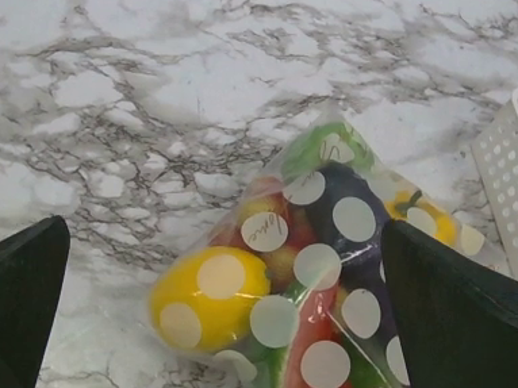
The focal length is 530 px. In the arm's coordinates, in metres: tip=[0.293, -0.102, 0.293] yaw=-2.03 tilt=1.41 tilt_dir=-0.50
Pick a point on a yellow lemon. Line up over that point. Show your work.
Yellow lemon: pixel (203, 300)
Going straight down, the gripper lands at: (143, 378)
Error right in the picture ≈ 0.024 m
Error up in the picture ≈ 0.030 m
Picture right, in the arm's axes = (cos(yaw), sin(yaw)) = (cos(-2.03), sin(-2.03)) = (-0.443, -0.896)
Picture up, in the arm's axes = (-sin(yaw), cos(yaw)) = (0.896, -0.443)
Move = error right × picture right + error up × picture up = 0.024 × (-0.443, -0.896) + 0.030 × (0.896, -0.443) = (0.016, -0.035) m
New position = tip + move = (0.293, -0.102) + (0.016, -0.035) = (0.309, -0.137) m
Distance to move = √(0.016² + (-0.035)²) = 0.038 m
Already lined up (within 0.02 m)? 0.038 ≥ 0.02, so no
